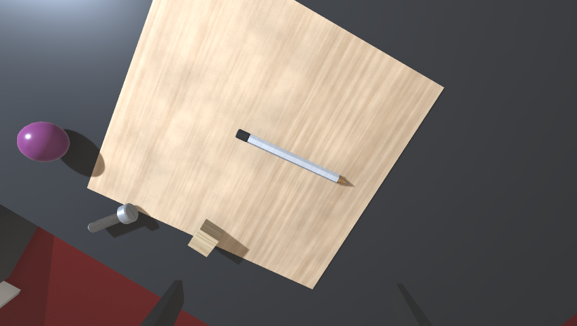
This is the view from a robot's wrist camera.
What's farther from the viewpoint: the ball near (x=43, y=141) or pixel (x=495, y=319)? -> Pixel (x=495, y=319), it's more distant.
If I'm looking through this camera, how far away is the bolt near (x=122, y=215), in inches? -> I'd estimate 12.9 in.
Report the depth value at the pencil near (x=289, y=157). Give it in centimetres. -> Estimated at 31.9 cm.
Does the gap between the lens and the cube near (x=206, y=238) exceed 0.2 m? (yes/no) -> yes
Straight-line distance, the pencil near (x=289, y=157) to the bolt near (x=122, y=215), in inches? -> Somewhere around 8.0 in.
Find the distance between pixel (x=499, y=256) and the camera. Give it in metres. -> Approximately 0.365 m.
